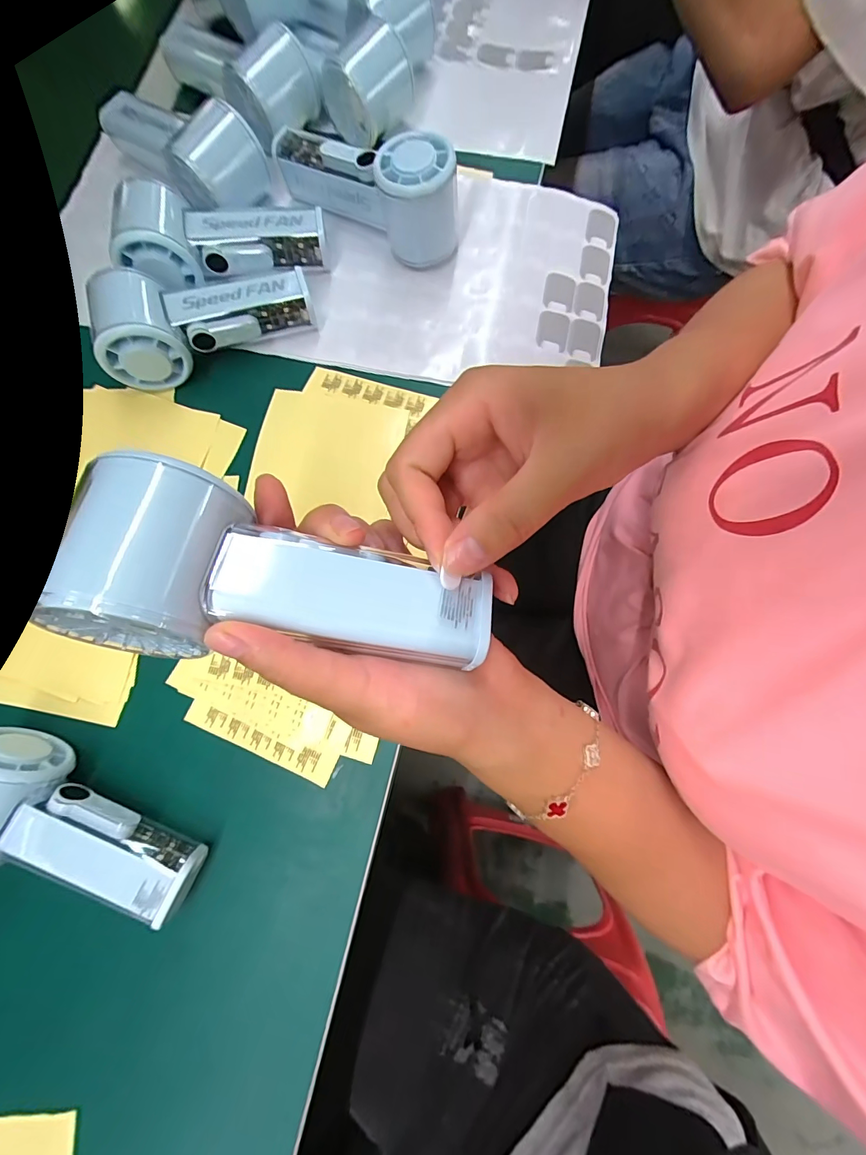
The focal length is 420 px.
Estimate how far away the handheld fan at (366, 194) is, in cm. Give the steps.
Opposite edges: (274, 156), (456, 156)
Real size ≈ 14.0 cm
Apparent size = 456 − 274 = 182 px
Distance from the camera = focal length × real size / apparent size = 420 × 14.0 / 182 = 32.3 cm
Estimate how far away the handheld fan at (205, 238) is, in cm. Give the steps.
Opposite edges: (111, 224), (328, 262)
Real size ≈ 16.5 cm
Apparent size = √((328 − 111)² + (262 − 224)²) = 220 px
Distance from the camera = focal length × real size / apparent size = 420 × 16.5 / 220 = 31.5 cm
